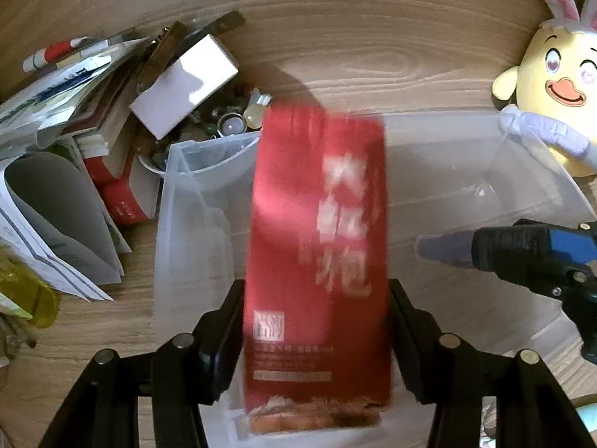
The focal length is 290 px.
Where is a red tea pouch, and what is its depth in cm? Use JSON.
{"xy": [316, 331], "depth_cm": 8.7}
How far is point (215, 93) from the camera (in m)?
0.19
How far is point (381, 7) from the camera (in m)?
0.20
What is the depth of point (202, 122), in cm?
18.4
